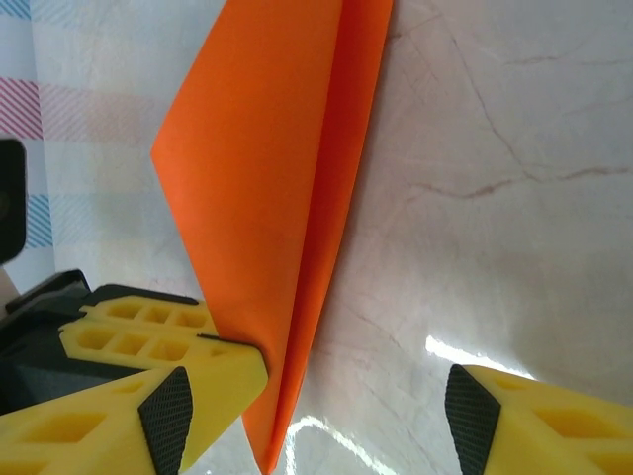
Along the camera's viewing axis, the orange paper at [258, 147] is 4.4 inches out.
For alignment with the orange paper at [258, 147], the direction of travel is left.
For the fingers to point right at the orange paper at [258, 147], the wrist-cam view says move up.
